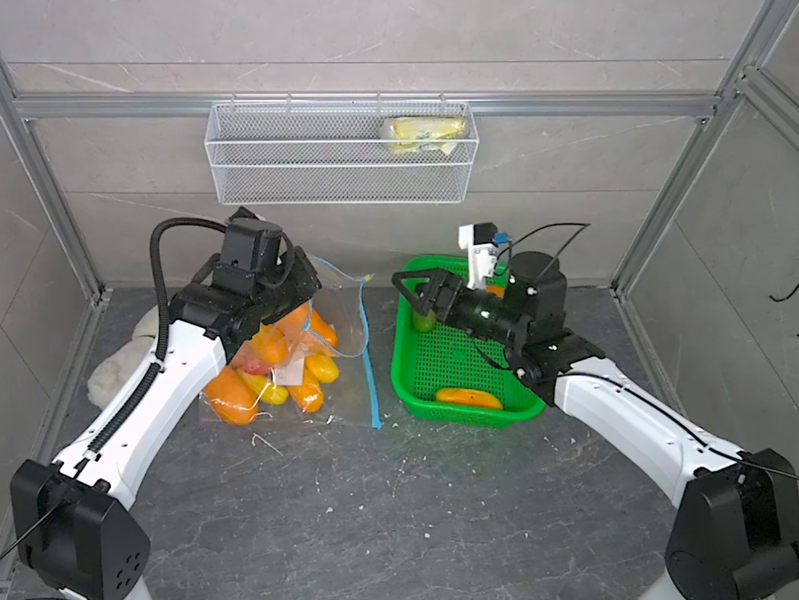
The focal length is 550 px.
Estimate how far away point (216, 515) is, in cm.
90.5
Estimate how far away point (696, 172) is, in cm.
102.4
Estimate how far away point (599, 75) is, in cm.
91.6
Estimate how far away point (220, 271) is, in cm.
61.1
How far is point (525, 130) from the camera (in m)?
0.985
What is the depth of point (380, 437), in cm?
99.5
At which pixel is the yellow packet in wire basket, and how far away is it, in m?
(400, 127), 0.871 m
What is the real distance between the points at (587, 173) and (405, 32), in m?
0.455
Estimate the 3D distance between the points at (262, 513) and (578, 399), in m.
0.537
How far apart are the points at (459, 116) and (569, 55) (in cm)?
19.1
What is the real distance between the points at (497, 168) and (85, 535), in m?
0.922
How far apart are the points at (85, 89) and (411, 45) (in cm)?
54.3
